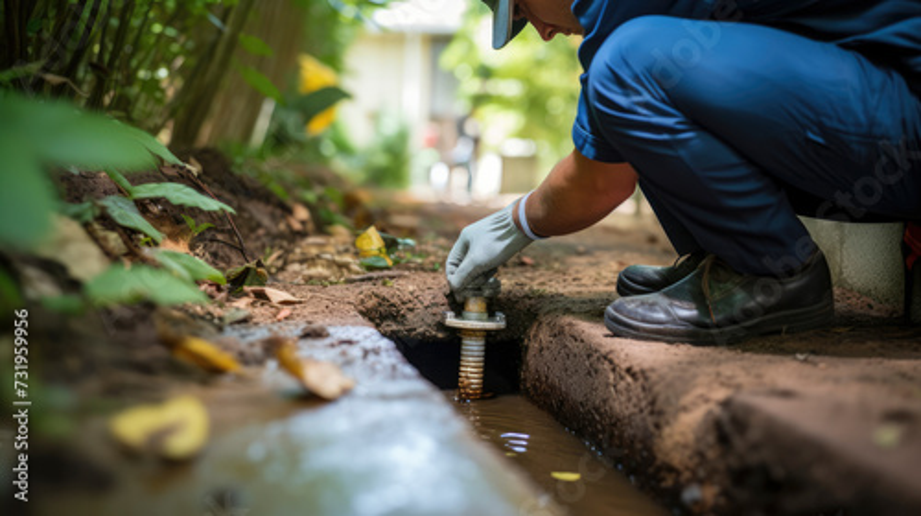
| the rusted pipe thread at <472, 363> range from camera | 1.4 m |
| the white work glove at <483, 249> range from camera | 1.3 m |
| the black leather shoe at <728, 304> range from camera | 1.1 m |
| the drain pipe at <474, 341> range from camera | 1.3 m |
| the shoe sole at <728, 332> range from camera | 1.1 m |
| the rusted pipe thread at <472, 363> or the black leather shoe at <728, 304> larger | The black leather shoe |
